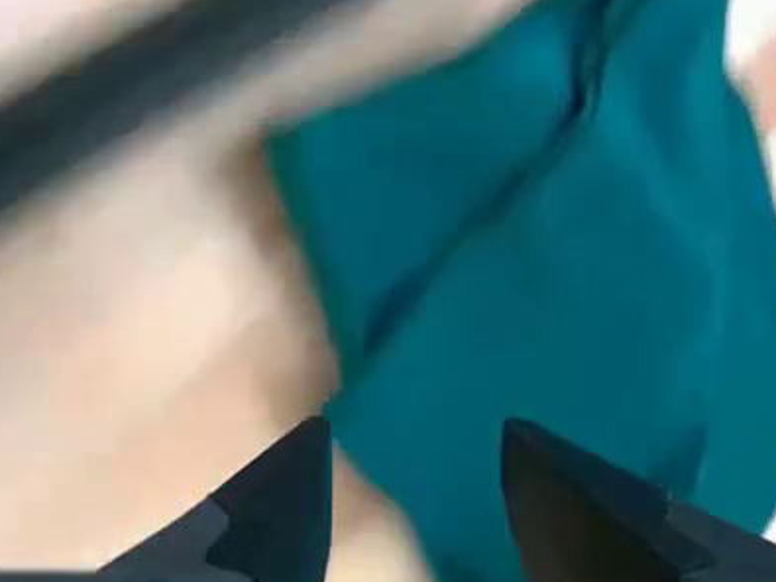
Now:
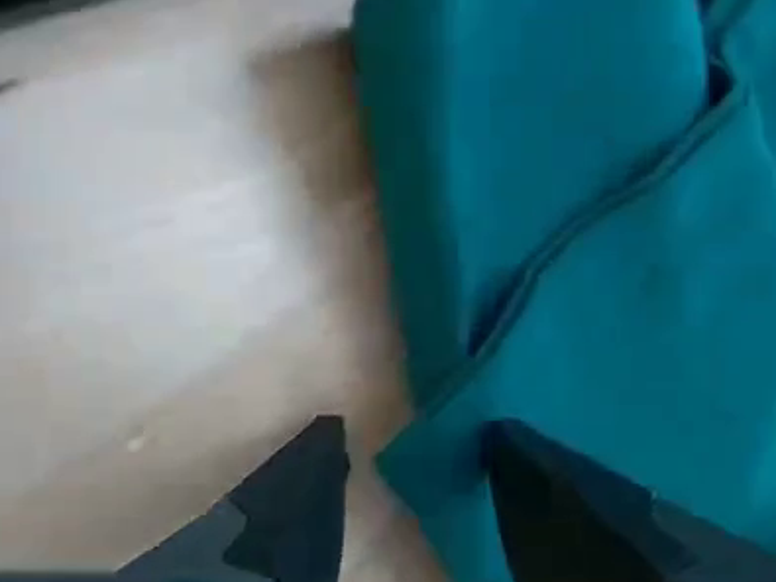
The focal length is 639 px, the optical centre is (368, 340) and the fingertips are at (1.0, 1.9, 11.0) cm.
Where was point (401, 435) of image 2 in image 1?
[334, 397]
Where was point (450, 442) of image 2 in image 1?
[375, 401]
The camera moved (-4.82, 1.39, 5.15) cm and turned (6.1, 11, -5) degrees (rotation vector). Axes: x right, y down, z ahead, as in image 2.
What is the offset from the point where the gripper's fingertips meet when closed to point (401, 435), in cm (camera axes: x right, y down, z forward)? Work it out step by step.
Match in image 1: (334, 397)
Lens distortion: small
Corrected for the turn = (334, 397) rotated by (-6.1, -11, 5) degrees = (198, 461)
Shift in x = 198 - 401 = -203 px
Pixels from centre = 198 - 368 = -170 px
Depth = (focal length * move right - pixels from centre * move ahead) / shift = (639 * (-4.82) - (-170) * 5.15) / (-203) = (-3079.98 - (-875.5)) / (-203) = -2204.48 / (-203) = 10.9 cm
Right of the camera = (x - centre x) * depth / focal length = (401 - 368) * 10.9 / 639 = 0.6 cm
Down from the camera = (y - centre y) * depth / focal length = (435 - 340) * 10.9 / 639 = 1.6 cm
From the fingertips = (right, down, depth) - fingertips = (0.6, 1.6, 10.9) - (1.0, 1.9, 11.0) = (-0.4, -0.3, -0.1) cm
Between the fingers? yes
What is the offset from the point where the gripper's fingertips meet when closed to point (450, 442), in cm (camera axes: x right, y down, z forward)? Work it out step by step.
Match in image 1: (375, 401)
Lens distortion: small
Corrected for the turn = (375, 401) rotated by (-6.1, -11, 5) degrees = (242, 467)
Shift in x = 242 - 450 = -208 px
Pixels from centre = 242 - 368 = -126 px
Depth = (focal length * move right - pixels from centre * move ahead) / shift = (639 * (-4.82) - (-126) * 5.15) / (-208) = (-3079.98 - (-648.9)) / (-208) = -2431.08 / (-208) = 11.7 cm
Right of the camera = (x - centre x) * depth / focal length = (450 - 368) * 11.7 / 639 = 1.5 cm
Down from the camera = (y - centre y) * depth / focal length = (442 - 340) * 11.7 / 639 = 1.9 cm
From the fingertips = (right, down, depth) - fingertips = (1.5, 1.9, 11.7) - (1.0, 1.9, 11.0) = (0.5, 0.0, 0.7) cm
Between the fingers? maybe
